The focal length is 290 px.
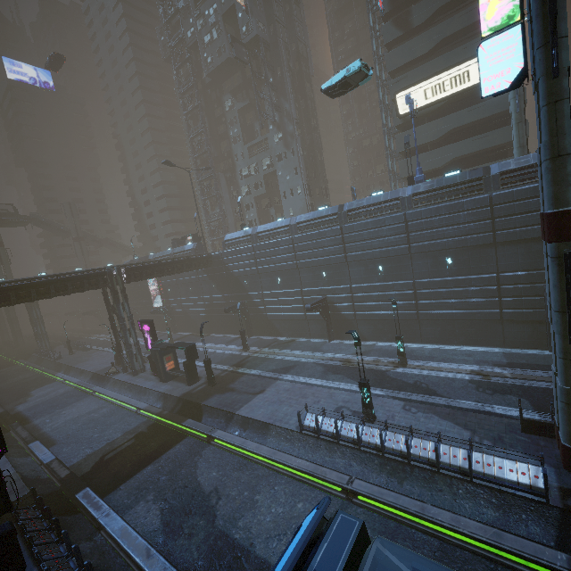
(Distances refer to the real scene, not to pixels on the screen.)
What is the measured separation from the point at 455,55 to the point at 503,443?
35780 mm

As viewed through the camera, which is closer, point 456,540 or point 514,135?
point 456,540

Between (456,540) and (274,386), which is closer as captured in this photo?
(456,540)

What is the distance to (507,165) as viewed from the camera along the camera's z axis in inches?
812

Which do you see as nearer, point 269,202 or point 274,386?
point 274,386

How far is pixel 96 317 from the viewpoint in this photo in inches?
2608

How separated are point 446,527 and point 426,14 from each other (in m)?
43.2

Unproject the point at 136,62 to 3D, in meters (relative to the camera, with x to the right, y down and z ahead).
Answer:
(-33.39, -49.93, 63.78)

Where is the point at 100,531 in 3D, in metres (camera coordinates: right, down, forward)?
(-8.79, 11.67, 13.55)

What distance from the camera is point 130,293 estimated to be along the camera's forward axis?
5703cm

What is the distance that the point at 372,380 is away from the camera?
21.2 meters

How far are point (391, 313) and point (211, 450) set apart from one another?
18864 mm

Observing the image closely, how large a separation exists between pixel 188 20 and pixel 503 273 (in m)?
61.2

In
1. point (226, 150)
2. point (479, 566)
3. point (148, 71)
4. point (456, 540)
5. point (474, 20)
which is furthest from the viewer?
point (148, 71)

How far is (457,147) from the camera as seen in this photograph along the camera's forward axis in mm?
30906

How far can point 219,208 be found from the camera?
53.7m

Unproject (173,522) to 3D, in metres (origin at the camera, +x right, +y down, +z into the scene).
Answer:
(-5.31, 11.24, 13.55)

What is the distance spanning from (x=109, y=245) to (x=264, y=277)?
6016 centimetres

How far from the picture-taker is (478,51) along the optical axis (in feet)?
35.3

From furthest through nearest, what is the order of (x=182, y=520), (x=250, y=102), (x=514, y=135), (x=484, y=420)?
1. (x=250, y=102)
2. (x=514, y=135)
3. (x=484, y=420)
4. (x=182, y=520)

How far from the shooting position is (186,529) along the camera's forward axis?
42.8 feet

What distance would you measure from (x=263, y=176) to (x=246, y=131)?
9467 mm

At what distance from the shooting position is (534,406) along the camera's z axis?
15336 millimetres
